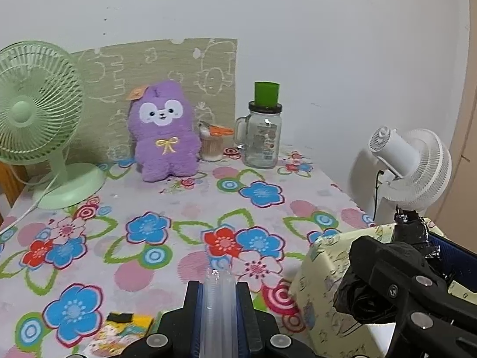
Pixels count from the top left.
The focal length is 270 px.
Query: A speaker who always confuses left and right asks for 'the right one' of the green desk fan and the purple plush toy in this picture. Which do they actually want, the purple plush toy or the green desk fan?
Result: The green desk fan
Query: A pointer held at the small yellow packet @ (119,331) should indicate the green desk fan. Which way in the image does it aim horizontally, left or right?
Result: Left
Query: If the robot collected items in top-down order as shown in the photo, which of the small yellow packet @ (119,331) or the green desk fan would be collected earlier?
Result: The green desk fan
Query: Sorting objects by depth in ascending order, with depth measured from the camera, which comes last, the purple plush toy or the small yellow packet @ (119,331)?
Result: The purple plush toy
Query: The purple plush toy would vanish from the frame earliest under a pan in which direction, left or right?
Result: Right
